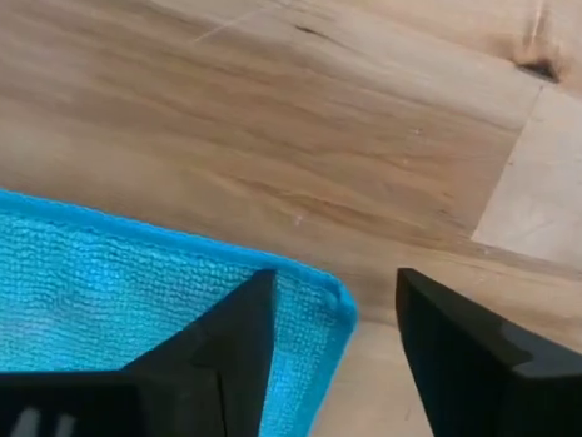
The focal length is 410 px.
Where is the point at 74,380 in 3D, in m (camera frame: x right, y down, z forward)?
(-0.019, 0.014, 0.036)

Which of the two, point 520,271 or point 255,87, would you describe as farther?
point 520,271

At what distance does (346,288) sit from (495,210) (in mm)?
47

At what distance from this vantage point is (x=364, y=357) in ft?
0.409

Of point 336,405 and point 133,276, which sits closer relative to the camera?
point 133,276

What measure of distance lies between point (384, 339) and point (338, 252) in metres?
0.034

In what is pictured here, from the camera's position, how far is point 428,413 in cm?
8.6

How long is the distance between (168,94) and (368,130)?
48 millimetres

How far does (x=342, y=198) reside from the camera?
4.17 inches

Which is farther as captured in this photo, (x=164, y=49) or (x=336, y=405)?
(x=336, y=405)

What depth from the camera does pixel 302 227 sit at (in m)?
0.107

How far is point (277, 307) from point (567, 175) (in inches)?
3.51

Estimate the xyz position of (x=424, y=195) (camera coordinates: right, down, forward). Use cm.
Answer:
(3.6, -0.6, 10.8)

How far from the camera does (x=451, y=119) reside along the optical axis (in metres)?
0.102

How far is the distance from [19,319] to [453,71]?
12.9 centimetres

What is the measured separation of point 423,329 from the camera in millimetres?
86

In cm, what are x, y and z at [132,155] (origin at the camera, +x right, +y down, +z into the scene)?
(-3.8, -1.5, 9.7)

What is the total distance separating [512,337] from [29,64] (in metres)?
0.110

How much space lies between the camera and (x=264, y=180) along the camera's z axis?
10.2 cm

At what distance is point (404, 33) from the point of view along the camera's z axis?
0.093m

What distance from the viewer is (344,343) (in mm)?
122
